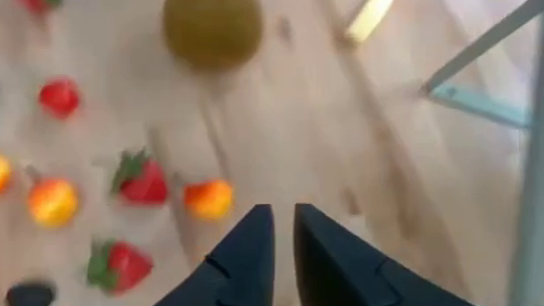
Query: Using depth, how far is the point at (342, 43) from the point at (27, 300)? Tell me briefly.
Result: Close to 0.290 meters.
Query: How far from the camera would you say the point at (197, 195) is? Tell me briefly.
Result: Maybe 0.283 meters.
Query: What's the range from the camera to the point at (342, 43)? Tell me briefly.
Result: Looks like 0.352 meters.
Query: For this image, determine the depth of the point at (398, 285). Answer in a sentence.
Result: It's 0.066 meters away.
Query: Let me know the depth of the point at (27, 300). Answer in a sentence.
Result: It's about 0.256 meters away.
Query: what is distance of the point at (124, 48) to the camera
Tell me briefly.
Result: Around 0.317 meters.
